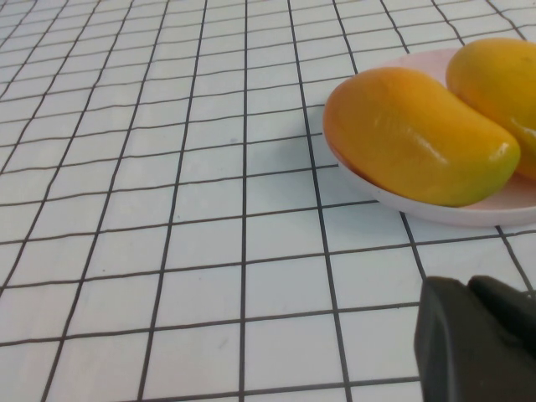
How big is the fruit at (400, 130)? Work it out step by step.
Actual size ≈ 11.6 cm
Opposite edges: (339, 86), (490, 194)
Size in pixels = √((490 − 339)² + (194 − 86)²) = 186 px
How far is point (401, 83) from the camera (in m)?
0.294
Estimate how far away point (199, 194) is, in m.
0.355
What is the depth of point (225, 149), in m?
0.391
